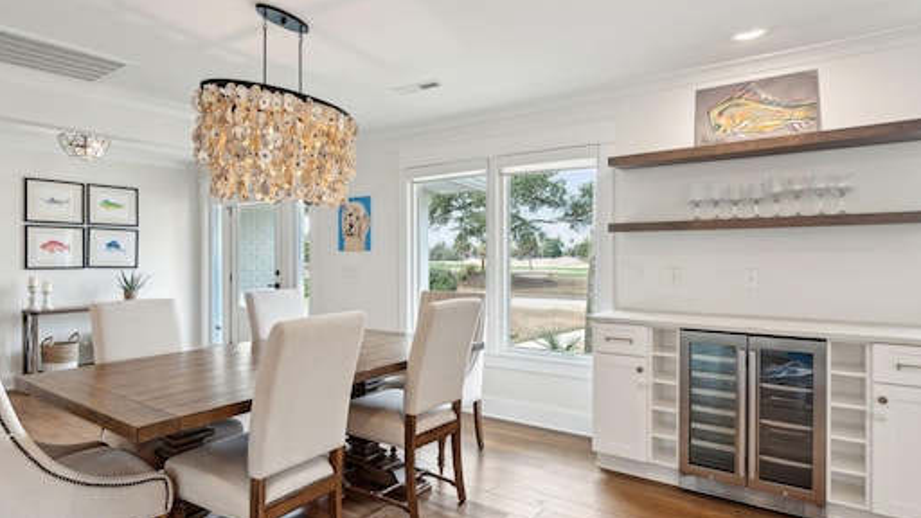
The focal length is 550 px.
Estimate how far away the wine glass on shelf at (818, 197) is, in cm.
298.8
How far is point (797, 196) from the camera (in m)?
3.05
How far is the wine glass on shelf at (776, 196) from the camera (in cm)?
310.2
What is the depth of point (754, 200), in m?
3.21
